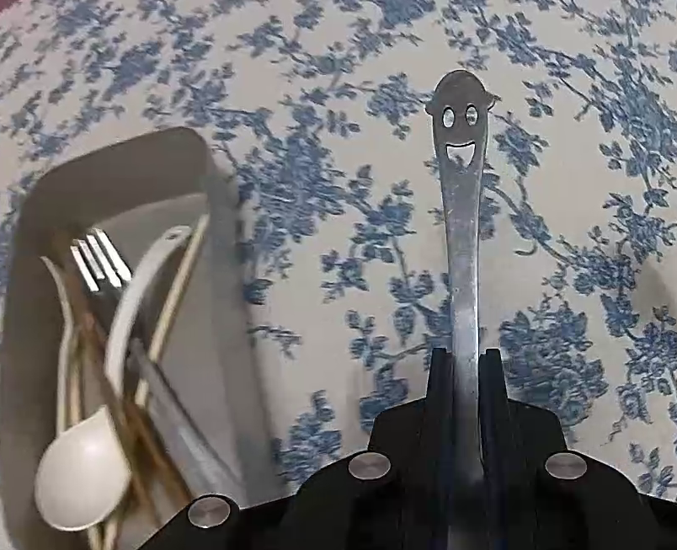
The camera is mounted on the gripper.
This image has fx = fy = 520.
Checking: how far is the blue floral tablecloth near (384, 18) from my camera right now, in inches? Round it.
15 in
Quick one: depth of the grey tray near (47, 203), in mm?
270 mm
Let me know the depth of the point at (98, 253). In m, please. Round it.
0.27 m
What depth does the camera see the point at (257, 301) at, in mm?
265 mm
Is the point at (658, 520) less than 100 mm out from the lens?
yes
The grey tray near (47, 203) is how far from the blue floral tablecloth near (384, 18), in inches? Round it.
11 in
